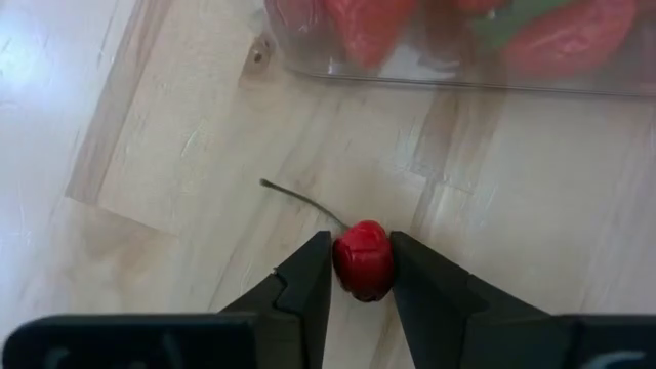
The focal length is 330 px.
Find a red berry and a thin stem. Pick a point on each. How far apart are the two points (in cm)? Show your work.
Red berry: pixel (363, 259), depth ≈ 9.6 cm
Thin stem: pixel (270, 185), depth ≈ 11.2 cm
Difference in the image plane ≈ 3.7 cm
Depth difference = 11.2 - 9.6 = 1.6 cm
Straight-line distance = √(difference in the image plane² + depth difference²) = √(3.7² + 1.6²) = 4.0 cm
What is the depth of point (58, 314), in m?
0.112
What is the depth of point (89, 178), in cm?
11.3
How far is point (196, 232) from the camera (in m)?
0.112
